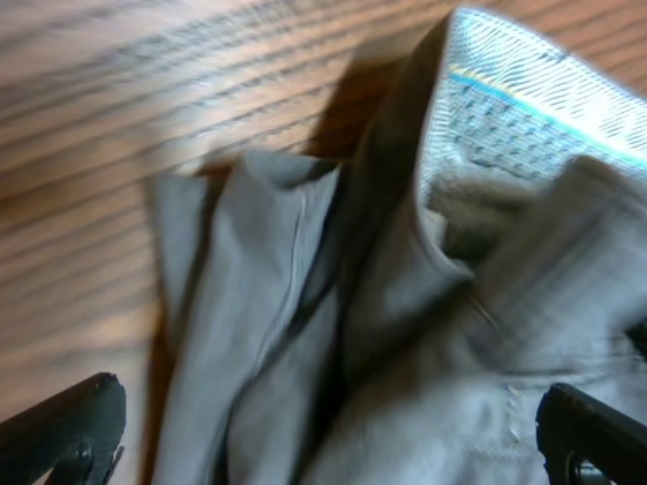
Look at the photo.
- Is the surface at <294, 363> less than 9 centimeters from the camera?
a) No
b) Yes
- a
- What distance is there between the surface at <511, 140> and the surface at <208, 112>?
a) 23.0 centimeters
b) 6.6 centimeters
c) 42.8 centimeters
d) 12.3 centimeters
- d
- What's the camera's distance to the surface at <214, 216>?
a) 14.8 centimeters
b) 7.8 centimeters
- a
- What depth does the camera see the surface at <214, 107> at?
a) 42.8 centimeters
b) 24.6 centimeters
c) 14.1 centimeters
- c
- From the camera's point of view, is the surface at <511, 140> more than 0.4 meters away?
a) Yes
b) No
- b
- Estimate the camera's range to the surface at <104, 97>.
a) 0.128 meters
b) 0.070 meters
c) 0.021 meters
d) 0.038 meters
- a
